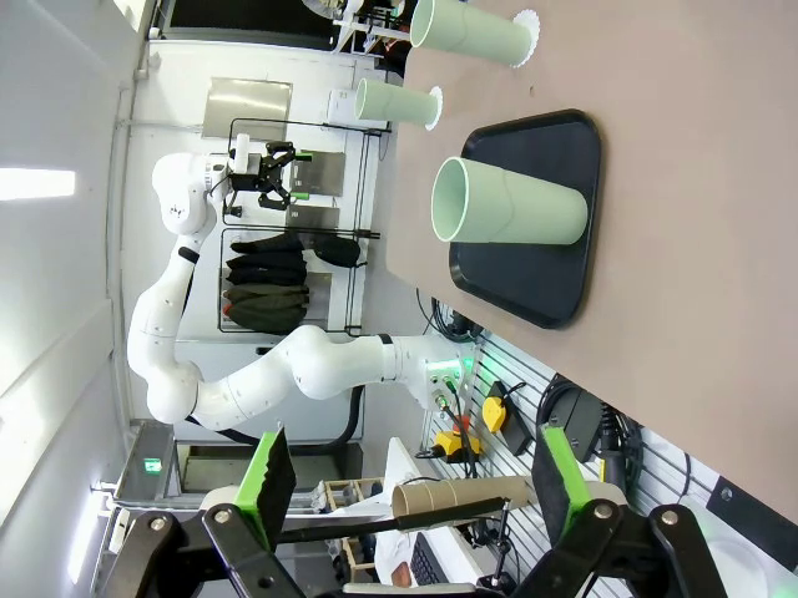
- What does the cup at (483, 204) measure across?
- 7.2 cm
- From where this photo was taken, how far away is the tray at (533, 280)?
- 57.3 cm
